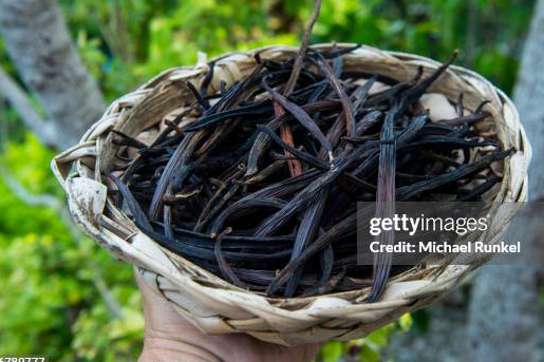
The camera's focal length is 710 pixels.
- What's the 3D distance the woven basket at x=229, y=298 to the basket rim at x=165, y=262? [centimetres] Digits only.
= 4.7
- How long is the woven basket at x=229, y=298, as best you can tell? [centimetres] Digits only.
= 25.9
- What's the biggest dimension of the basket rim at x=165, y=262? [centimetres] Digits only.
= 26.6
